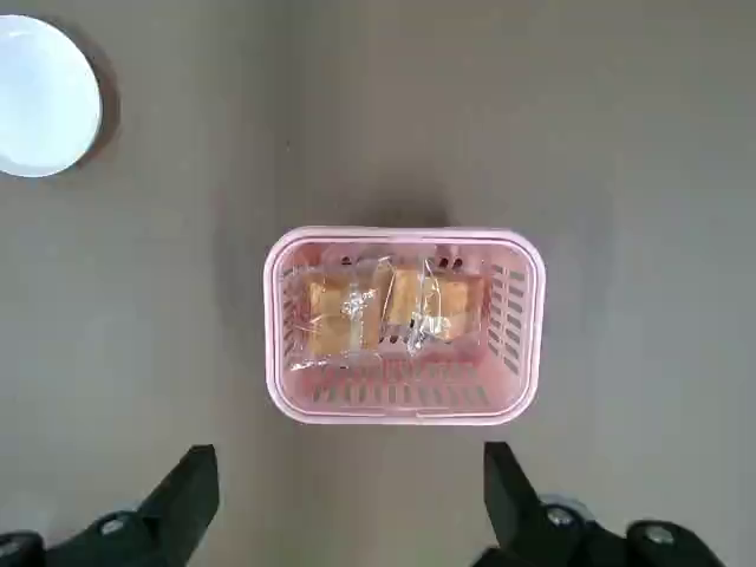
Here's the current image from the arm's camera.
Looking down the gripper's axis, how far ahead of the tips is the pink basket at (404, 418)? (Unit: centimetres) Tell me briefly. 29.0 cm or so.
My fingers vs the pink basket: how far apart, left to right? (Unit: centimetres) Tell me briefly. About 3.3 cm right.
